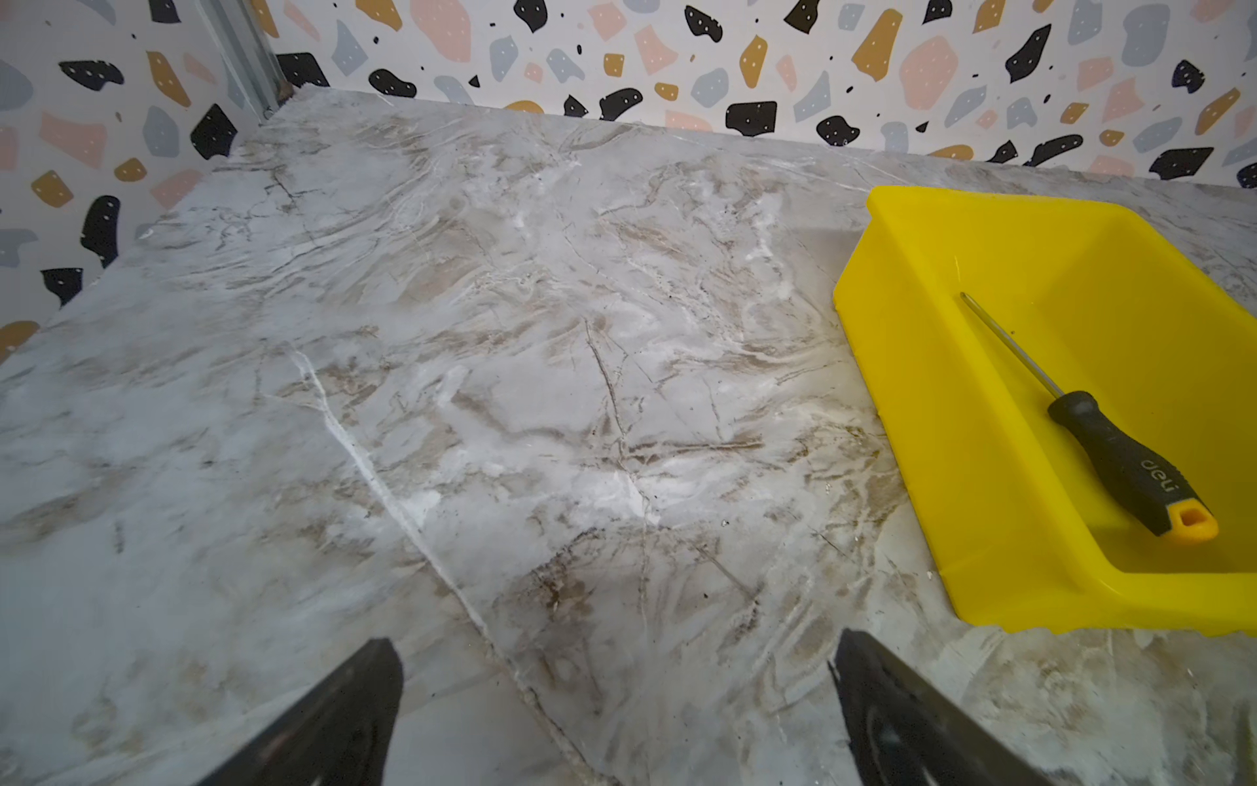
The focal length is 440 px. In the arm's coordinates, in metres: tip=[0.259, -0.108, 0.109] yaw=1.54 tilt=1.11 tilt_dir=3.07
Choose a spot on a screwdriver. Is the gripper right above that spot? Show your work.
Screwdriver: at (1115, 456)
Going straight down, the gripper lands at: (596, 709)
Error right in the image: about 0.286 m
Error up in the image: about 0.108 m
Image right, in the arm's axes = (cos(yaw), sin(yaw)) = (cos(1.54), sin(1.54)) = (0.031, 1.000)
Image up, in the arm's axes = (-sin(yaw), cos(yaw)) = (-1.000, 0.031)
Move = error right * image right + error up * image up = 0.286 * (0.031, 1.000) + 0.108 * (-1.000, 0.031) = (-0.099, 0.289) m
Target = tip + move = (0.259, -0.108) + (-0.099, 0.289) = (0.160, 0.181) m
Distance to move = sqrt((-0.099)^2 + 0.289^2) = 0.305 m
Lined up (within 0.02 m)? 0.305 >= 0.02, so no
